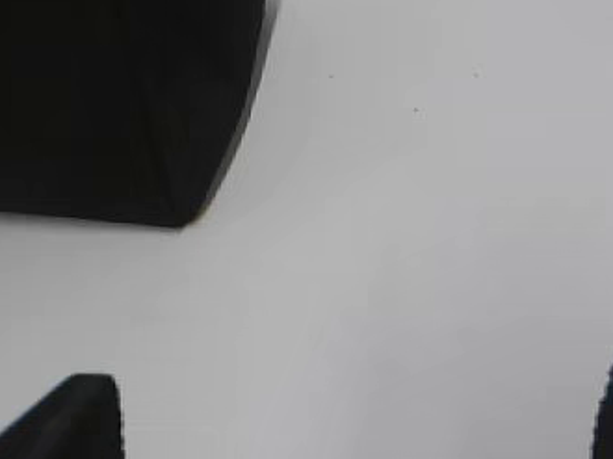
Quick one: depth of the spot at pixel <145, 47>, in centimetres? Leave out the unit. 36
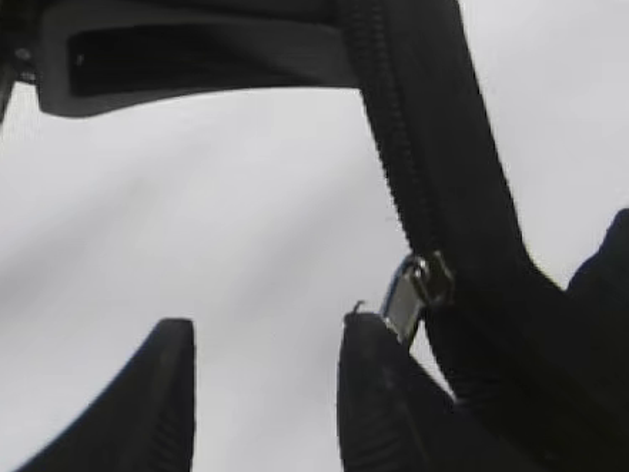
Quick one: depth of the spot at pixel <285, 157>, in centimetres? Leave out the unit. 41
